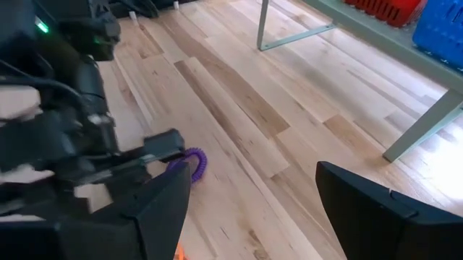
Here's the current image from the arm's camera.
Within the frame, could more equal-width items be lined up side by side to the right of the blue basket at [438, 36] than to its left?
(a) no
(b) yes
a
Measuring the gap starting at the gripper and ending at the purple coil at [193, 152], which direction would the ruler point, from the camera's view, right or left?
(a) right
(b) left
b
